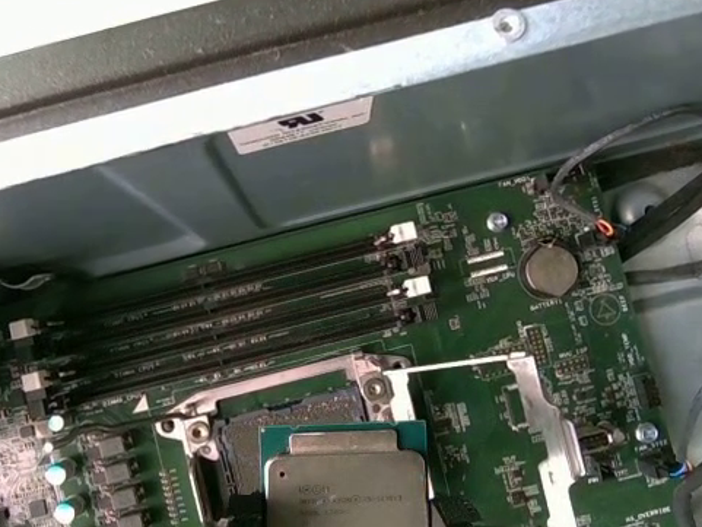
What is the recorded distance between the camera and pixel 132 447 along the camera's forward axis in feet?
0.719

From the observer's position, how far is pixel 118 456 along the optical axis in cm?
21.6

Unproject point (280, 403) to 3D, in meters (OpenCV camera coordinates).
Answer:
(-0.028, 0.055, 0.223)

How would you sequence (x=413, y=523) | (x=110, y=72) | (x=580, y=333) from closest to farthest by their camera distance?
(x=110, y=72) < (x=413, y=523) < (x=580, y=333)

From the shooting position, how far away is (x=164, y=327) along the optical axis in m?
0.224

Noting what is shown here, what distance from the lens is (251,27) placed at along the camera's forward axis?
3.25 inches

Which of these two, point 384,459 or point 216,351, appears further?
point 216,351

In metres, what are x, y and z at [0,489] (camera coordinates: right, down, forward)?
(-0.140, 0.090, 0.216)

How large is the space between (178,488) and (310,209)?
0.397 ft

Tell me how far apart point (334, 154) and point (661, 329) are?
17.6 centimetres

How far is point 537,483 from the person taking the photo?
225 mm

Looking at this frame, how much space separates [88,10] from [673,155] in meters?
0.262

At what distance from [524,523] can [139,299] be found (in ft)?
0.576

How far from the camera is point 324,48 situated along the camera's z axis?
8.5cm

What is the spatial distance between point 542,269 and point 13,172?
0.632 ft

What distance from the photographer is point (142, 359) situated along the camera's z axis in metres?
0.223

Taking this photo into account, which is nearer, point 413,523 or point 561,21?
point 561,21

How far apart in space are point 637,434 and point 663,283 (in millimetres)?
66

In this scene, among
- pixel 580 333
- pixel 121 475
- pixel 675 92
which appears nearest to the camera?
pixel 675 92

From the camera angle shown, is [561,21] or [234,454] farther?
[234,454]

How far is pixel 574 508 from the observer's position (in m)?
0.226

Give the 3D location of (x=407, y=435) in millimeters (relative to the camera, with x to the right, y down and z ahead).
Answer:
(15, 47, 157)

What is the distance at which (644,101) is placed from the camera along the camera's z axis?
0.586ft
